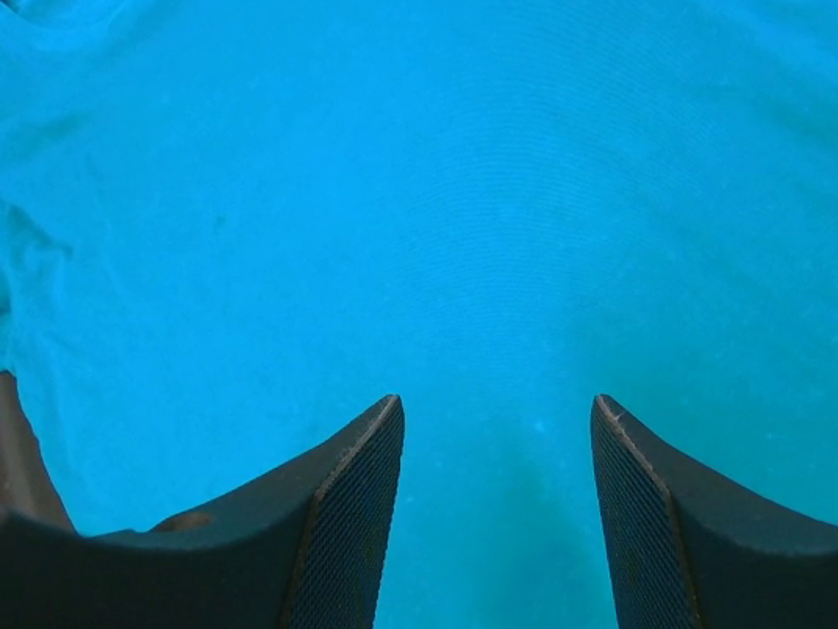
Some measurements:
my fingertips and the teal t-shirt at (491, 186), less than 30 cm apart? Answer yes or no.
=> Yes
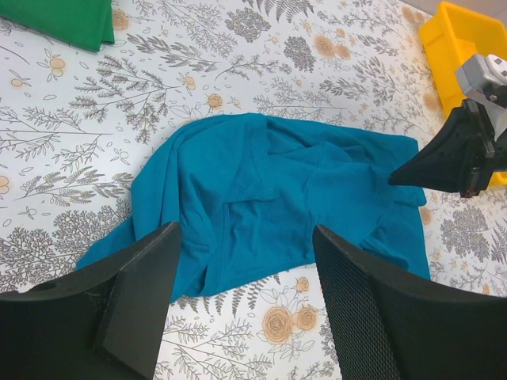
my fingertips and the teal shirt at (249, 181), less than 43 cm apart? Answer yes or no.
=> Yes
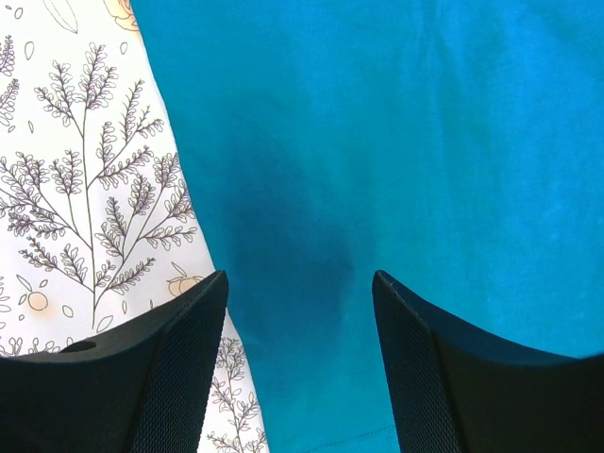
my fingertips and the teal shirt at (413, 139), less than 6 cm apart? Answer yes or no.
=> No
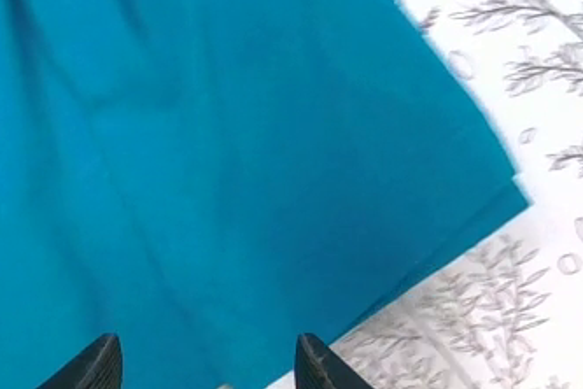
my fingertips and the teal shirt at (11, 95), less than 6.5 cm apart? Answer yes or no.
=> No
